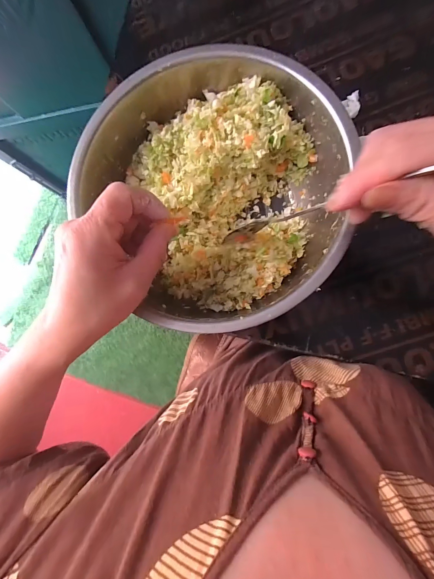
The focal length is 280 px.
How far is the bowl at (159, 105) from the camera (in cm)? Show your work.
Edges: (70, 166), (352, 166)
True size ~ 28.2 cm
Size in pixels = 352 - 70 = 282 px
Depth = focal length * true size / size in pixels = 280 * 28.2 / 282 = 28.0 cm
